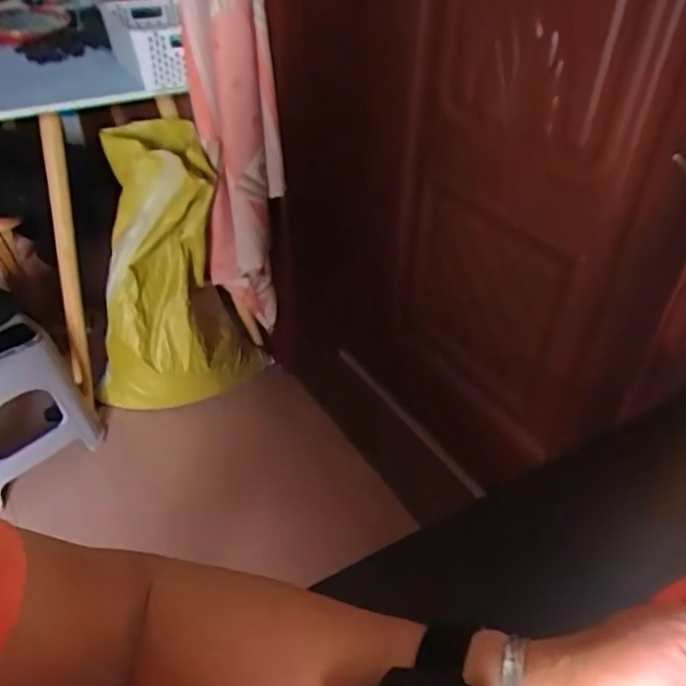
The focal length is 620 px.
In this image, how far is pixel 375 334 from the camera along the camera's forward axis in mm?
1654

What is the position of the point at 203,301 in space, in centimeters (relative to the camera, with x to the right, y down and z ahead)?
(-32.7, -9.8, 145.1)

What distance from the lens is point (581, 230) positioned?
3.482 feet

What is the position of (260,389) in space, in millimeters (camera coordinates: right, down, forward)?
(-229, 129, 1710)

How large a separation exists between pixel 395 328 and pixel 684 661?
137.6cm

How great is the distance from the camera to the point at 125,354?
4.473ft

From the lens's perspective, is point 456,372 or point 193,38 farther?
point 456,372

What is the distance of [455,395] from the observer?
163.1 centimetres

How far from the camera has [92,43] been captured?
1.395m

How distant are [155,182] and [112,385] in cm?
51.3

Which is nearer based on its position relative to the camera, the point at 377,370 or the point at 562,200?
the point at 562,200

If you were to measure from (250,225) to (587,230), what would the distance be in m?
0.646

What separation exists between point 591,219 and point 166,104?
859 mm

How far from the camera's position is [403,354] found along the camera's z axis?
1646 millimetres

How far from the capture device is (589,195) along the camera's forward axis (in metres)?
0.979

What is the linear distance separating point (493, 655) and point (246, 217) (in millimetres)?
1083

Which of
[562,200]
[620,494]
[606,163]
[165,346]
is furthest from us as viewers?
[165,346]

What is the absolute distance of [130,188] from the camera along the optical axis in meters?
1.266

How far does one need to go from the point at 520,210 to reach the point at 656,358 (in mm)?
499

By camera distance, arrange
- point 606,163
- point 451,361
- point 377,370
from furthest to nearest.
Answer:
point 377,370
point 451,361
point 606,163

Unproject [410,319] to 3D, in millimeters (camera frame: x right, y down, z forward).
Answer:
(169, -58, 1550)

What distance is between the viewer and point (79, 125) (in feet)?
5.672

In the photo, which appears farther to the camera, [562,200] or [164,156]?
[164,156]
